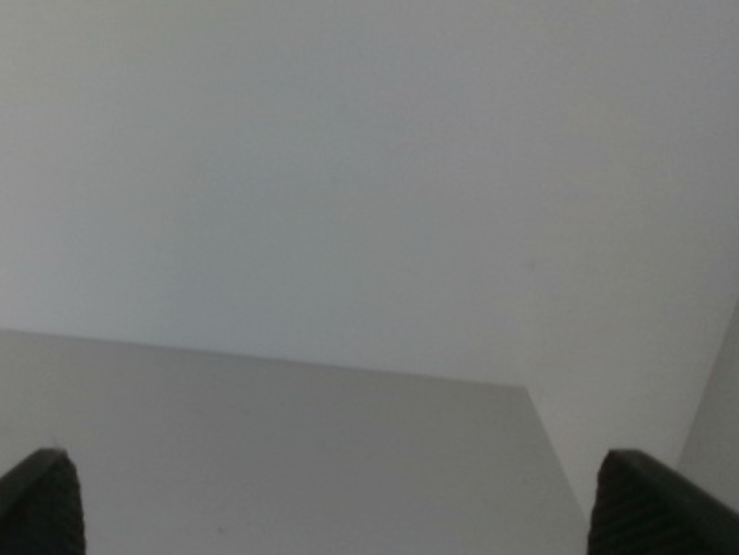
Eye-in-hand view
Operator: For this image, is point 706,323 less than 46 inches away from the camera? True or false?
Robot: true
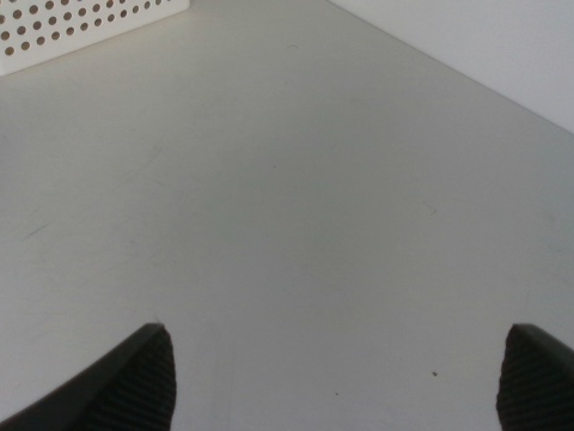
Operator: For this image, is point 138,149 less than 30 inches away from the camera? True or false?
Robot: true
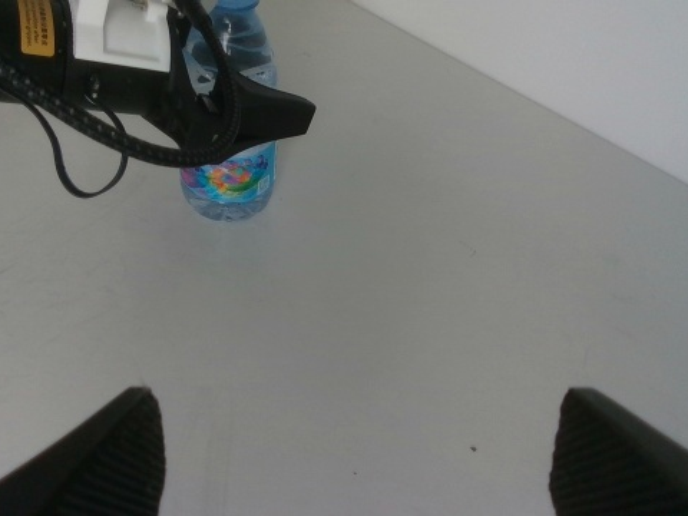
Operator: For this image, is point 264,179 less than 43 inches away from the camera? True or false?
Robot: true
